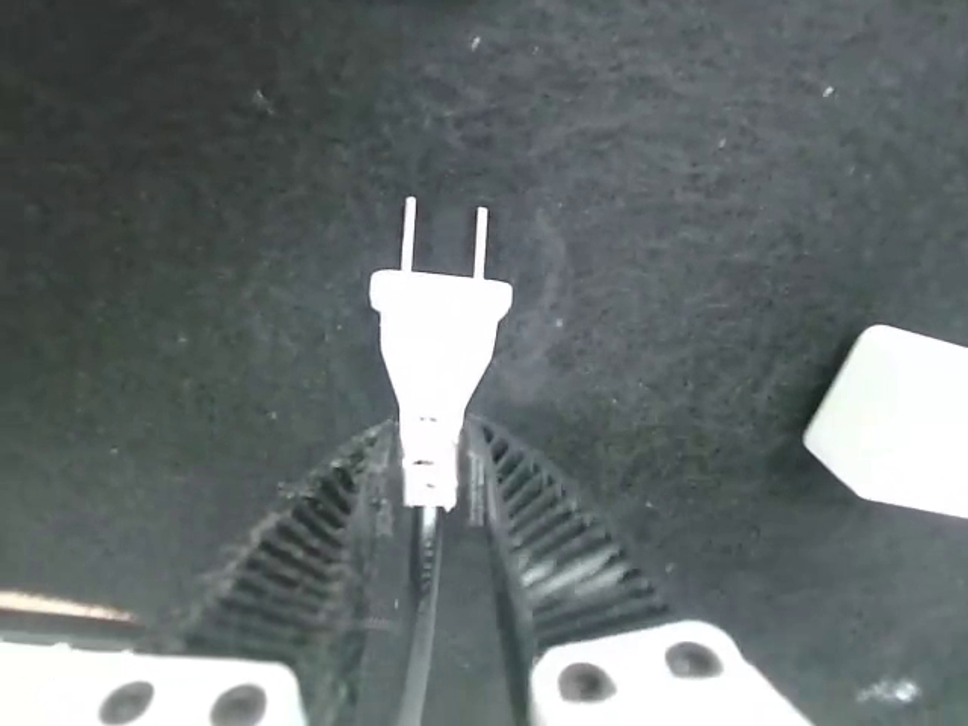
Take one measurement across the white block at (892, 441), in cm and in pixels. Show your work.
Actual size ~ 3.4 cm
Edges: (880, 501), (914, 334)
Size in pixels = sqrt((914 - 880)**2 + (501 - 334)**2) = 170 px
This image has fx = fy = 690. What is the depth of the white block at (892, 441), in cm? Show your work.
Distance from the camera = focal length * actual size / size in pixels = 690 * 3.4 / 170 = 13.8 cm
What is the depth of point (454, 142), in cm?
12.2
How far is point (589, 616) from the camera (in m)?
0.084
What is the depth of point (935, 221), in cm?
13.1
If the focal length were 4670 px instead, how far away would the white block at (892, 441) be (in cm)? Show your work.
Distance from the camera = focal length * actual size / size in pixels = 4670 * 3.4 / 170 = 93.4 cm
